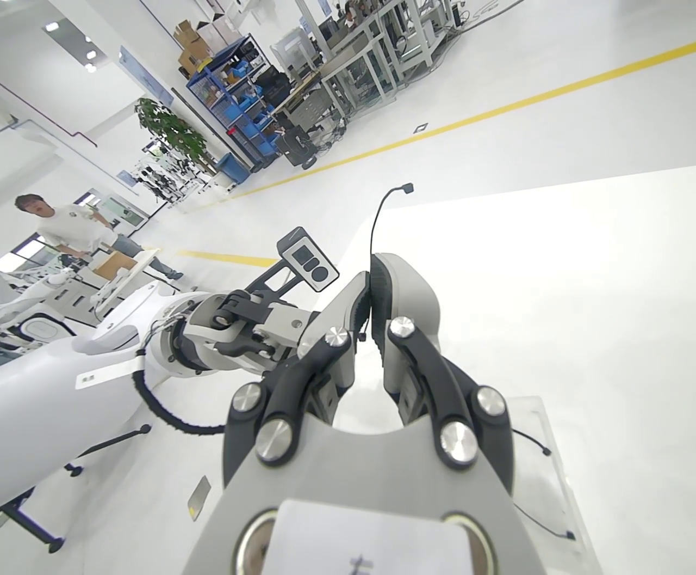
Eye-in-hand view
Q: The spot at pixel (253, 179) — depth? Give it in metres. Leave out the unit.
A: 4.65
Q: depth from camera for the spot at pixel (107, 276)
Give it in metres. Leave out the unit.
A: 2.04
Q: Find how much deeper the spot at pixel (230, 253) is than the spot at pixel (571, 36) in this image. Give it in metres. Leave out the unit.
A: 0.98
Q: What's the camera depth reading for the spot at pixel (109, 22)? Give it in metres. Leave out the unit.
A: 3.27
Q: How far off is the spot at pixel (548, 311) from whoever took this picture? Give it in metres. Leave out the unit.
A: 0.26
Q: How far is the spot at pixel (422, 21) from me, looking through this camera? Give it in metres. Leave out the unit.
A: 2.95
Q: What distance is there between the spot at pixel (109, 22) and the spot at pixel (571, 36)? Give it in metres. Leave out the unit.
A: 5.60
